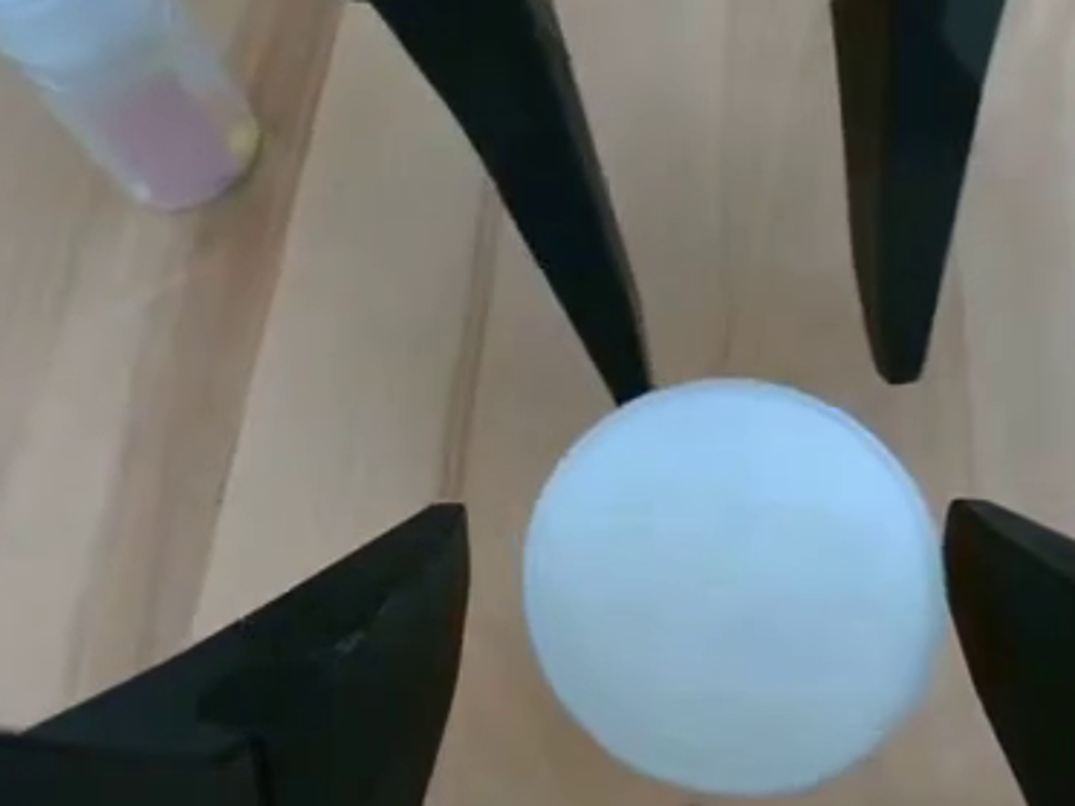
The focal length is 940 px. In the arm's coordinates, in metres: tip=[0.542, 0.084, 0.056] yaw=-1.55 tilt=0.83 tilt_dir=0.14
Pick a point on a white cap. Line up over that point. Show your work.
White cap: pixel (735, 561)
Going straight down, the gripper lands at: (704, 537)
Error right in the picture: about 0.003 m
Error up in the picture: about -0.006 m
Picture right, in the arm's axes = (cos(yaw), sin(yaw)) = (cos(-1.55), sin(-1.55)) = (0.021, -1.000)
Picture up, in the arm's axes = (-sin(yaw), cos(yaw)) = (1.000, 0.021)
Move = error right * picture right + error up * picture up = 0.003 * (0.021, -1.000) + (-0.006) * (1.000, 0.021) = (-0.006, -0.003) m
Target = tip + move = (0.542, 0.084) + (-0.006, -0.003) = (0.536, 0.081) m
Length of the move = sqrt((-0.006)^2 + (-0.003)^2) = 0.007 m
Lined up before moving (within 0.02 m)? 0.007 < 0.02, so yes
